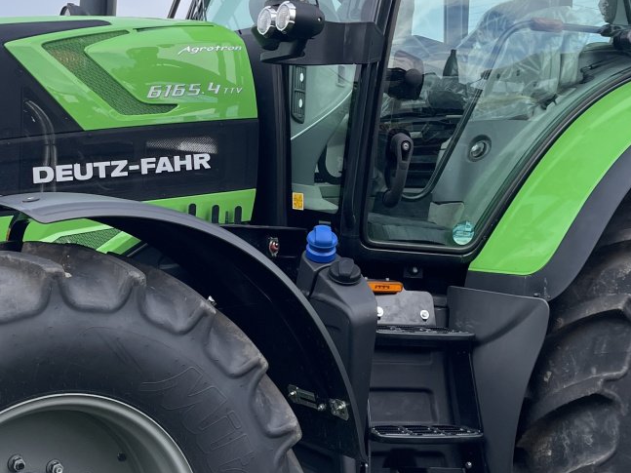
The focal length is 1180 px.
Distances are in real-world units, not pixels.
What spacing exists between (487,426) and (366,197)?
74 cm

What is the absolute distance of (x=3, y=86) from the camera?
3.13 meters

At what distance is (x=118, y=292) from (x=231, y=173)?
1.00 m

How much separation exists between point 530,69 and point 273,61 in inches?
33.5

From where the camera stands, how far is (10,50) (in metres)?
3.15

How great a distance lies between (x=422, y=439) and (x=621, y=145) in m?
1.03

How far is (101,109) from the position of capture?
326cm

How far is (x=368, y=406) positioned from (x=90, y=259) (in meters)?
0.94

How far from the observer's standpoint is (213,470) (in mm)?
2708

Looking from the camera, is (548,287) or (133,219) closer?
(133,219)

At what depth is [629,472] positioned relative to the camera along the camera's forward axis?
3.29 metres

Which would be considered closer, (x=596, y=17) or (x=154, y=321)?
(x=154, y=321)

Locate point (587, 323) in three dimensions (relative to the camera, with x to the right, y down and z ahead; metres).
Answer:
(0.75, 0.24, 3.36)

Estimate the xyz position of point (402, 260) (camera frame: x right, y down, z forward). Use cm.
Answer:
(26, 7, 358)

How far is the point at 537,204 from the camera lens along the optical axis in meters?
3.48

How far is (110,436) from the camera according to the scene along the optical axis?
109 inches

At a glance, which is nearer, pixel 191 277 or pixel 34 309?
pixel 34 309

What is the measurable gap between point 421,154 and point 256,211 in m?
0.54

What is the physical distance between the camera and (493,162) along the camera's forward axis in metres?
3.66

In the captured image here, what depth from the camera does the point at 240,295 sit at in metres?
3.05

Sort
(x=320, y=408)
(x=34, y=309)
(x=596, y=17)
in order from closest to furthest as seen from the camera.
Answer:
(x=34, y=309) → (x=320, y=408) → (x=596, y=17)

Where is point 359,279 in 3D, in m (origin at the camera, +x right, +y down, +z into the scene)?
(0.12, 0.12, 3.25)

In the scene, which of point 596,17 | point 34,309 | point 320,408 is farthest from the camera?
point 596,17
